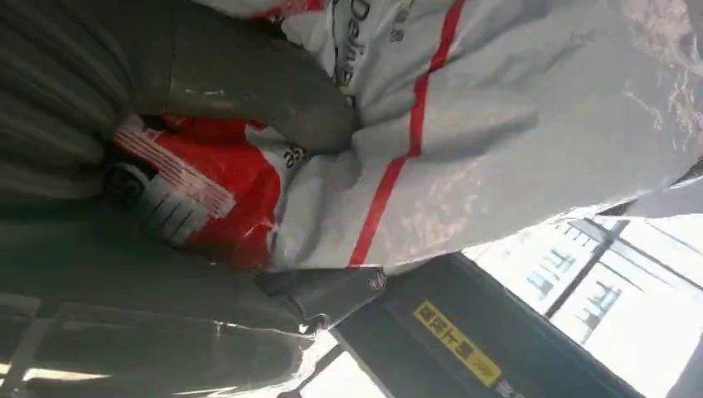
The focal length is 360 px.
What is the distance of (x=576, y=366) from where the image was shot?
32.1 cm

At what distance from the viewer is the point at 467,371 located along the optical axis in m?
0.320

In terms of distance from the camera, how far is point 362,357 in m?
0.333

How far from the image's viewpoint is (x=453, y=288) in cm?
37.0

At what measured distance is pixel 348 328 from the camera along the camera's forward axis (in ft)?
1.150

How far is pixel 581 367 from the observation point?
1.049 ft

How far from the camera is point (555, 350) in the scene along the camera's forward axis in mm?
330

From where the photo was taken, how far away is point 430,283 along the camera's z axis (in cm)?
37.6

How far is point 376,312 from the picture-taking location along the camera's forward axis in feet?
1.174
